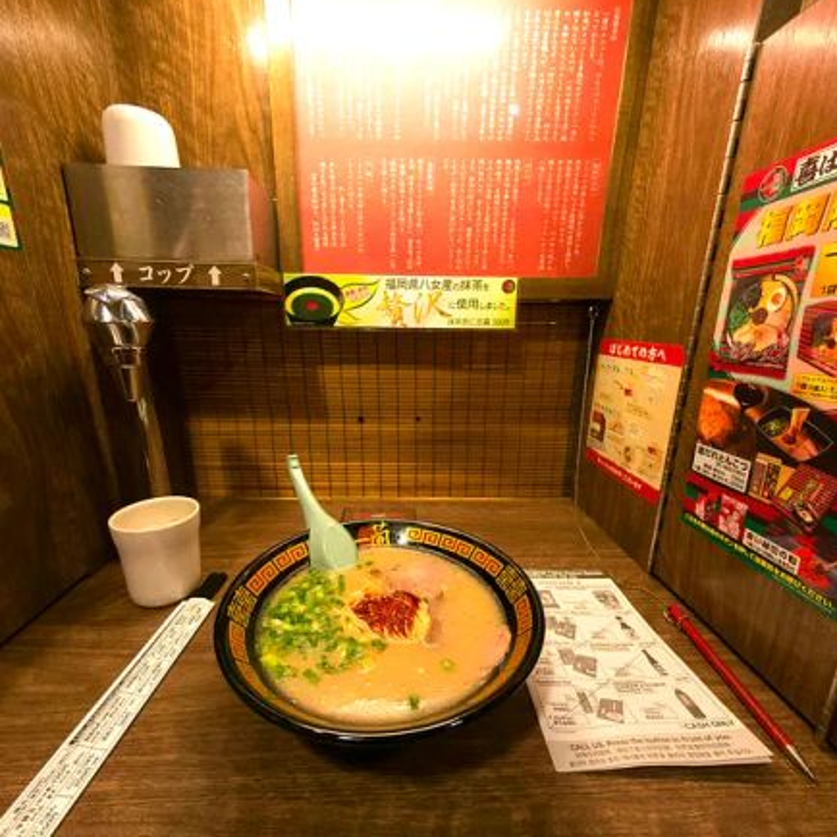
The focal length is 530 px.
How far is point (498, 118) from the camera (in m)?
0.52
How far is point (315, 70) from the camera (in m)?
0.51
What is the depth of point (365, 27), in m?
0.50
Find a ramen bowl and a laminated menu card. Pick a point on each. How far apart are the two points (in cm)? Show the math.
Ramen bowl: pixel (407, 668), depth ~ 32.1 cm
Laminated menu card: pixel (621, 687), depth ~ 35.0 cm
Gap across the image ~ 14.4 cm
Depth gap = 35.0 - 32.1 = 2.9 cm
Total distance = sqrt(gap across the image**2 + depth gap**2) = sqrt(14.4**2 + 2.9**2) = 14.7 cm
